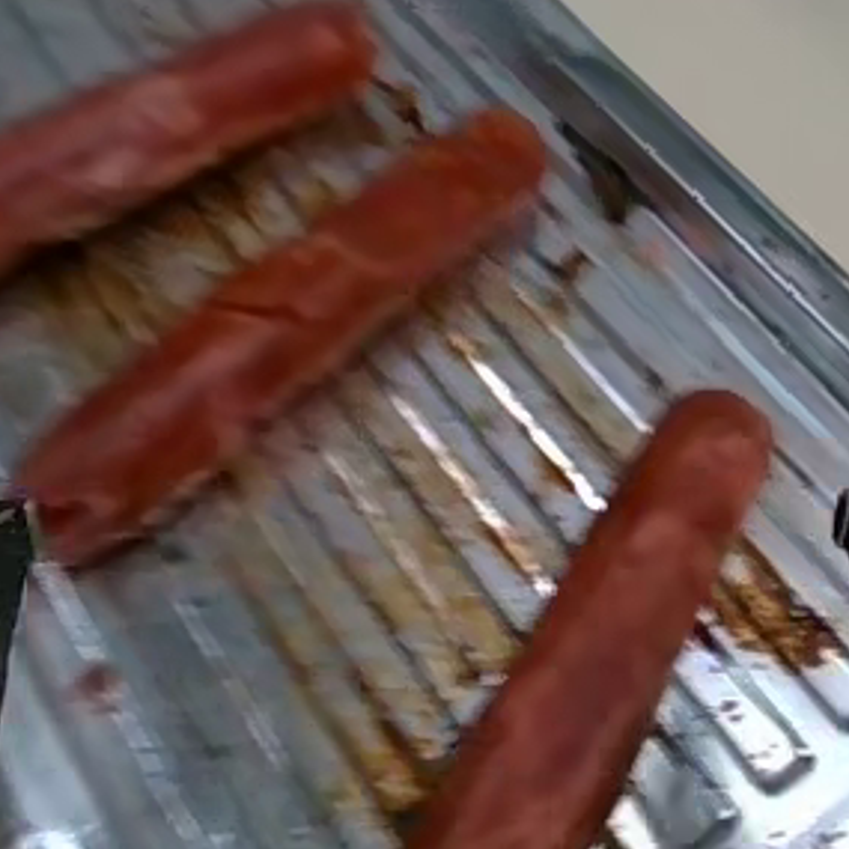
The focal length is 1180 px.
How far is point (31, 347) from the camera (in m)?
0.155
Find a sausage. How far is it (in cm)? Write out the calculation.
Pixel: (546, 722)
Edge pixels: (458, 736), (609, 815)
Size in pixels = sqrt((609 - 458)^2 + (815 - 736)^2) = 170 px
Real size: about 1.8 cm
Depth = focal length * real size / size in pixels = 1180 * 1.8 / 170 = 12.5 cm
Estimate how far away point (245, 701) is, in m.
0.134
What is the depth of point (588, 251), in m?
0.171
